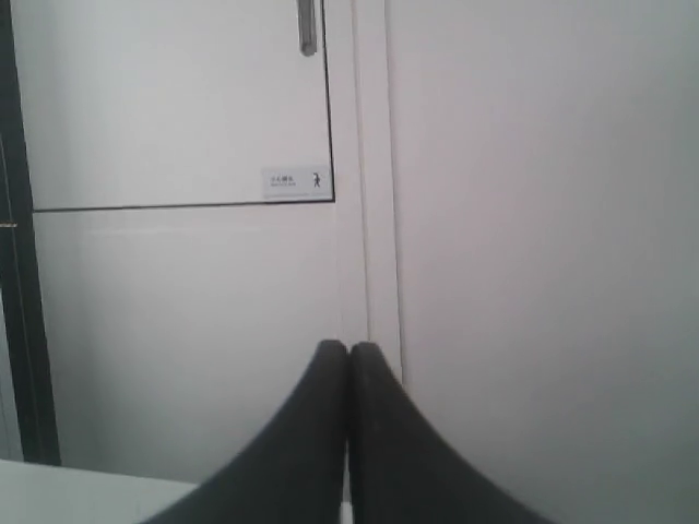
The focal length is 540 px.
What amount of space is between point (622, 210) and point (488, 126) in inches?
11.16

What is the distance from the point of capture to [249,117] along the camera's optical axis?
115.4 centimetres

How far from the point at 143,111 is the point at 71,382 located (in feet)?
2.30

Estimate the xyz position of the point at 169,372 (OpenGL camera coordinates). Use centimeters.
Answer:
(-42.3, -31.7, -128.3)

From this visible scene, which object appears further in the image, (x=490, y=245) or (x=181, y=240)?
(x=181, y=240)

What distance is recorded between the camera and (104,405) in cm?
134.5

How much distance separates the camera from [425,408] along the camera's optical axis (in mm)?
1134

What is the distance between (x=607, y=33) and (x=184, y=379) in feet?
3.73

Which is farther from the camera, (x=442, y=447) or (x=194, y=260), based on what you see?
(x=194, y=260)

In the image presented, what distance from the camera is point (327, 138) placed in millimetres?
1115

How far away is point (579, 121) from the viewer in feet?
3.22

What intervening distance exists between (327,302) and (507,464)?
0.49 meters

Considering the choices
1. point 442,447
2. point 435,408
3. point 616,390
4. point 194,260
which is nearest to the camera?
point 442,447

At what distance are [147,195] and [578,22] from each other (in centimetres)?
95.5

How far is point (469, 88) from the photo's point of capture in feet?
3.37

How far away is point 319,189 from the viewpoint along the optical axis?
113.2 cm

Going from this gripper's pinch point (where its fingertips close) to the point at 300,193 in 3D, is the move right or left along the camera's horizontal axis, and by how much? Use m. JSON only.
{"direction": "left", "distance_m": 0.100}

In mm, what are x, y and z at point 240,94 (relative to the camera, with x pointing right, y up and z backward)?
(-230, 310, -1154)

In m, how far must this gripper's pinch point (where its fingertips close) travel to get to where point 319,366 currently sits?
0.02

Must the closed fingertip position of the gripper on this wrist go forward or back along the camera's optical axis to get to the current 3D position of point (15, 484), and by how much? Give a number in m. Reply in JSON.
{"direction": "forward", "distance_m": 0.674}

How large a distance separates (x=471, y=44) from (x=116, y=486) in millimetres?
945

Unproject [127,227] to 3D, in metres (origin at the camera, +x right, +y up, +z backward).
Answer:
(-0.517, 0.027, -1.267)

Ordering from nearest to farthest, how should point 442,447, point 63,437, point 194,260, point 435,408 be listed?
point 442,447
point 435,408
point 194,260
point 63,437

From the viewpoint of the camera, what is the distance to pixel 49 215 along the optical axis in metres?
1.32

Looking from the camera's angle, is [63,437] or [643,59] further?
[63,437]

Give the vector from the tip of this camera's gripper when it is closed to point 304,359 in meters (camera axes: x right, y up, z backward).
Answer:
(-0.097, -0.234, -1.068)

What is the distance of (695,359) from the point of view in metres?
0.98
